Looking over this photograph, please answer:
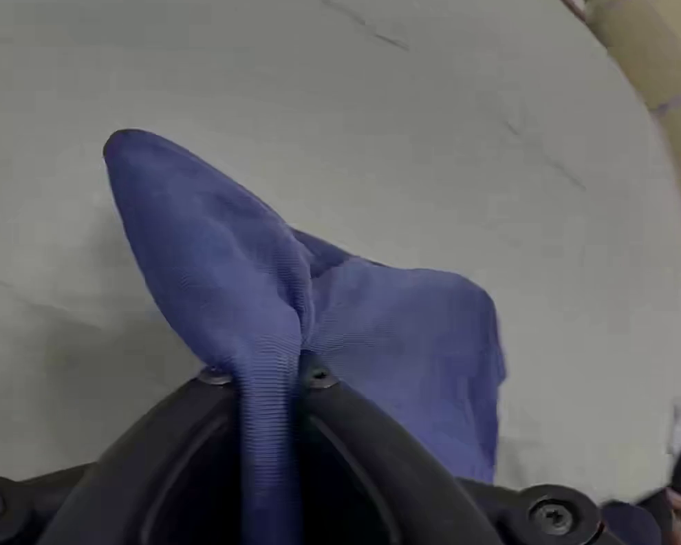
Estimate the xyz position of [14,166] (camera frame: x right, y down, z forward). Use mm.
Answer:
(-177, -49, 157)

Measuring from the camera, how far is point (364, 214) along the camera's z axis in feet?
0.892

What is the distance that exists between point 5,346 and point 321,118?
25.2 centimetres

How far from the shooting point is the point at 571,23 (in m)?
0.751

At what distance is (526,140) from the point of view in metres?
0.420

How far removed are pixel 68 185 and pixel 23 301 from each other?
0.068 m

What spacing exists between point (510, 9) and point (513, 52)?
15.1cm

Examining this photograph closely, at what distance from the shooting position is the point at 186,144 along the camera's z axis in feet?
0.698

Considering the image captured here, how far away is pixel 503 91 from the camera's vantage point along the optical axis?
422 mm

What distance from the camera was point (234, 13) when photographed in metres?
0.248

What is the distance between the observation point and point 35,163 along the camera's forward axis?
0.164 meters

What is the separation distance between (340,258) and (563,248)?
30.1cm

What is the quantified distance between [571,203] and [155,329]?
0.479m

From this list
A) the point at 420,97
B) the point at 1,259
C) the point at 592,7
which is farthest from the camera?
the point at 592,7

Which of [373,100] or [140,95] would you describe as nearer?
[140,95]

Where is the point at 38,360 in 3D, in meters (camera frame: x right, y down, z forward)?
(-0.145, 0.053, 0.155)

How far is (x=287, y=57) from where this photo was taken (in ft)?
0.871

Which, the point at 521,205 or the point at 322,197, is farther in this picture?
the point at 521,205

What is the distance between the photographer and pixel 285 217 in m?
0.240

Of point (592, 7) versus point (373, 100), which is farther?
point (592, 7)

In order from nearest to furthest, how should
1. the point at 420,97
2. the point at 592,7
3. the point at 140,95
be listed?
the point at 140,95, the point at 420,97, the point at 592,7

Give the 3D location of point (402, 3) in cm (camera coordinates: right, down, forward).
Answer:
(8.0, -29.1, 36.2)

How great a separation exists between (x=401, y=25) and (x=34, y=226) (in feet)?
1.242
